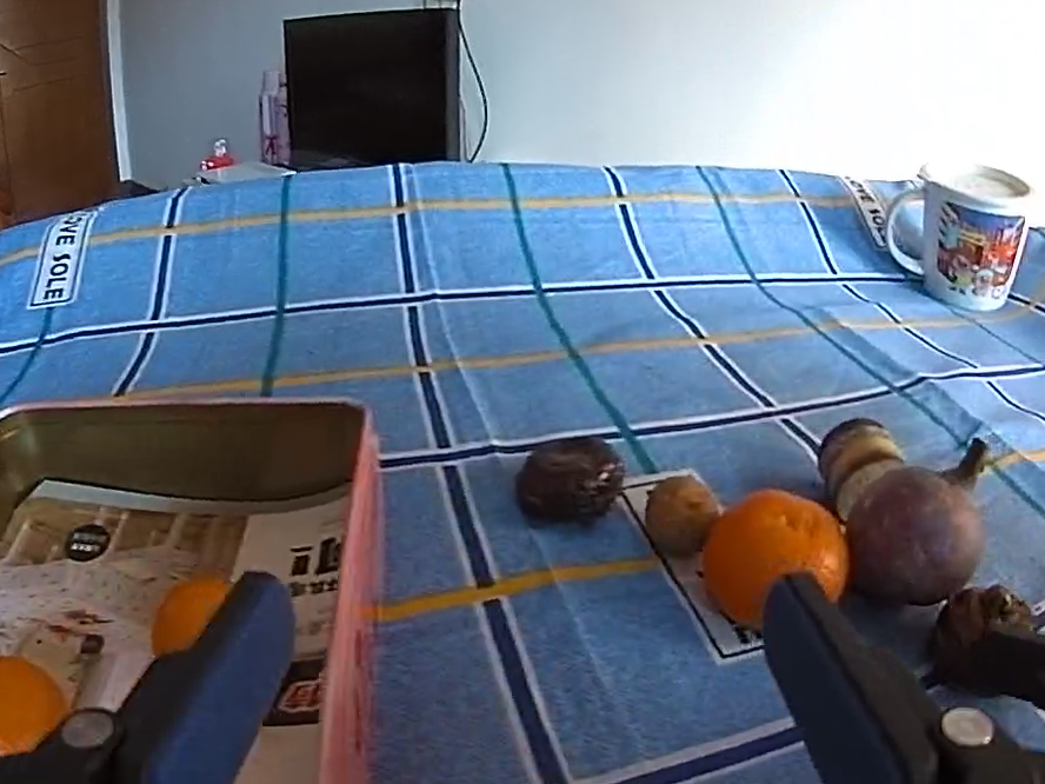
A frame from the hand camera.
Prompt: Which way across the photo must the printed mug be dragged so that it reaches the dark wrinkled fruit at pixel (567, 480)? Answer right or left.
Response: Left.

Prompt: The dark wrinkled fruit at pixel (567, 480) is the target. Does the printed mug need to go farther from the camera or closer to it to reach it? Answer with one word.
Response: Closer.

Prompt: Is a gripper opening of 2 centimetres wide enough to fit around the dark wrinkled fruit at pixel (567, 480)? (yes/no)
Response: No.

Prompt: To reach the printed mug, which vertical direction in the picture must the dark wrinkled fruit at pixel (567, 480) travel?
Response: Up.

